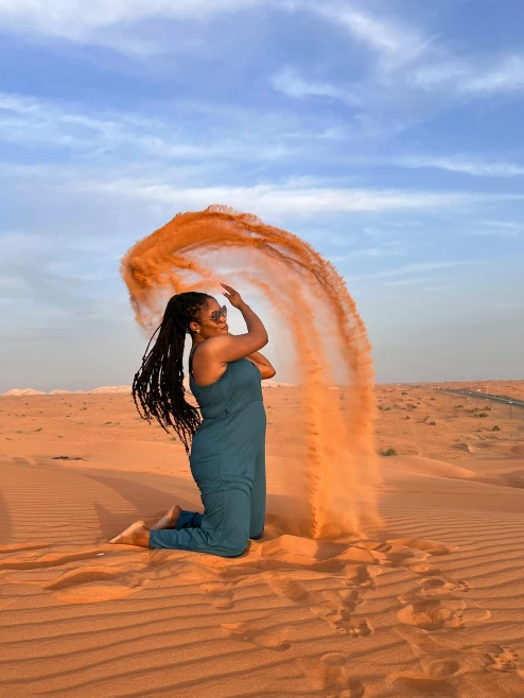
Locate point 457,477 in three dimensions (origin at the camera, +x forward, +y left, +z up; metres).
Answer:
(12.30, -3.94, -2.60)

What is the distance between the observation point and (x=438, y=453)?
17397 mm

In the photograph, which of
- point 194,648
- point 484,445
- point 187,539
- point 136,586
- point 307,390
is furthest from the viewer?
point 484,445

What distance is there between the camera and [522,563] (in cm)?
382

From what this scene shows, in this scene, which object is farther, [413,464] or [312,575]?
[413,464]

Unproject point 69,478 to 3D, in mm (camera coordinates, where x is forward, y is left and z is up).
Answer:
(8660, 2696, -1822)

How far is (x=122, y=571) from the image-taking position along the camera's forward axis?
11.1ft

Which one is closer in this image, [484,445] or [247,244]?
[247,244]

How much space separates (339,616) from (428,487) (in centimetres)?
794

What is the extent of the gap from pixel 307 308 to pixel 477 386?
175 feet

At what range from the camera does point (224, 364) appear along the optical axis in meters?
3.88

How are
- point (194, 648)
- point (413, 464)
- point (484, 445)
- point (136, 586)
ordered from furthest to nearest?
point (484, 445) > point (413, 464) > point (136, 586) > point (194, 648)

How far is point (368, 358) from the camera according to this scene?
203 inches

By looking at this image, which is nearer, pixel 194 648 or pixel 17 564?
pixel 194 648

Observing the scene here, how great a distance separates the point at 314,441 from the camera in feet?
15.9

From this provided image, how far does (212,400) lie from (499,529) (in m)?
2.66

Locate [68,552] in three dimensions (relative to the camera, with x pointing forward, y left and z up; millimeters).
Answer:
(3871, 1214, -1275)

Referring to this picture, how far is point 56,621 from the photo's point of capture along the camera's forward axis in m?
2.66

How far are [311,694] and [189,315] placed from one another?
2.52m

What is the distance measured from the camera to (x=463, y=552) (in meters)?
4.09

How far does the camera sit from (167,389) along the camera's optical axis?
4357 mm

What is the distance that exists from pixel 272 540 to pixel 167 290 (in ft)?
7.67

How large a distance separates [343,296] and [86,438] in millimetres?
16303
